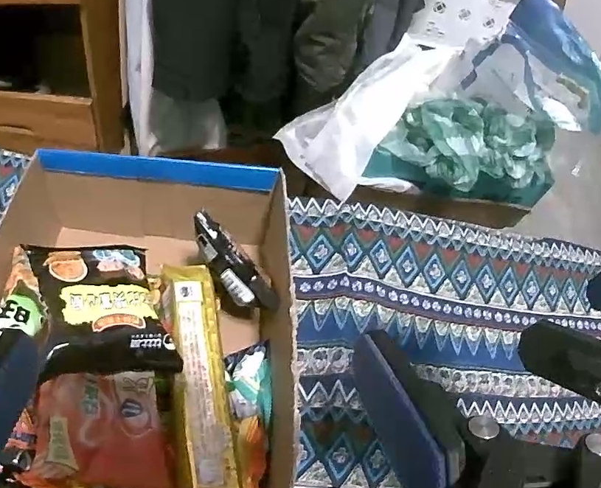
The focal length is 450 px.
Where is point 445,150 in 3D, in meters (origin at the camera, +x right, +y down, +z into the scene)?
(0.193, -0.117, 0.563)

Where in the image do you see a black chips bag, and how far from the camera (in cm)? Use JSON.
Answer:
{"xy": [107, 304], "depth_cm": 26.1}

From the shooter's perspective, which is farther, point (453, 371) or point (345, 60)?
point (345, 60)

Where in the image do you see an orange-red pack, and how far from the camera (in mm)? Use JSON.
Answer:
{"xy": [114, 429], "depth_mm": 247}

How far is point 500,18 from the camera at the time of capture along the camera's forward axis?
2.388 ft

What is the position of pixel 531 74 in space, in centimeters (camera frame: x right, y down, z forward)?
(32.9, -21.7, 53.3)

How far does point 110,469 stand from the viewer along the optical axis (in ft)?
0.770

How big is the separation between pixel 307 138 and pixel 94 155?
34.5 cm

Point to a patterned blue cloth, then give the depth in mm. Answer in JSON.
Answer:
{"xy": [453, 296], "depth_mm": 485}

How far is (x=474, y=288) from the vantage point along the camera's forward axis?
0.498 meters

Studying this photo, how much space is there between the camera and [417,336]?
445 millimetres

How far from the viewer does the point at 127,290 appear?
275 mm

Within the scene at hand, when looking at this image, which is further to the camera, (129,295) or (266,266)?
(266,266)

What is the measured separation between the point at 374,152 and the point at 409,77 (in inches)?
5.24

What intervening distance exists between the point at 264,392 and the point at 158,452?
9.8 centimetres

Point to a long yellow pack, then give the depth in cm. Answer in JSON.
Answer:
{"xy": [206, 392], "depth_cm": 28.2}

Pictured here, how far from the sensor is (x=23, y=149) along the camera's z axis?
83.3 centimetres

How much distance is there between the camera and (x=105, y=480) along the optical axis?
230mm

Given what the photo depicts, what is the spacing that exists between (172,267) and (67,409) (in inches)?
5.80

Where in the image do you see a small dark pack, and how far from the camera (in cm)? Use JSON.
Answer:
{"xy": [232, 267], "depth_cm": 34.8}

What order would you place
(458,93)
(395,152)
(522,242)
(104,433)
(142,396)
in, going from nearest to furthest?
(104,433), (142,396), (522,242), (395,152), (458,93)

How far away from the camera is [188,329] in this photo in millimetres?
309
